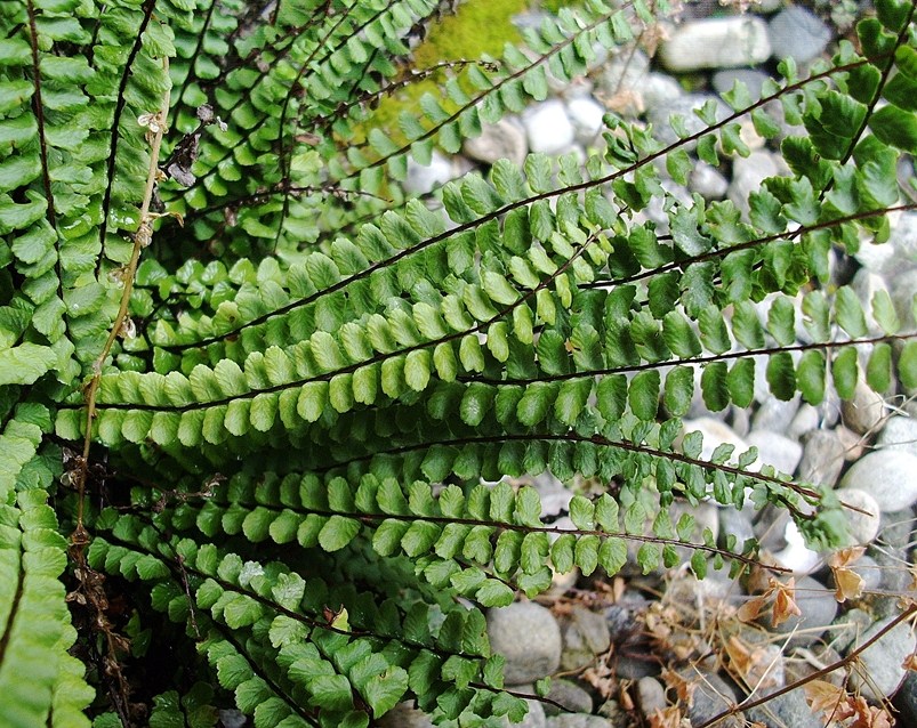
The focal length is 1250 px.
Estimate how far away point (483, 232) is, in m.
0.303
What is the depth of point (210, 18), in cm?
33.5
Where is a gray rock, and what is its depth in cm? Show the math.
Position in the image: (716, 45)
Opposite edges: (659, 53), (767, 38)
Apparent span = √((767 − 659)² + (53 − 38)²) = 109 px
Physical span ≈ 4.6 cm
Depth = focal length × physical span ÷ apparent span = 1250 × 4.6 ÷ 109 = 52.8 cm
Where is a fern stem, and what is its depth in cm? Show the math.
Position in the image: (122, 307)
Opposite edges: (71, 540), (167, 57)
Apparent span = √((167 − 71)² + (540 − 57)²) = 492 px
Physical span ≈ 12.0 cm
Depth = focal length × physical span ÷ apparent span = 1250 × 12.0 ÷ 492 = 30.5 cm
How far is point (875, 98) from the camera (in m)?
0.275
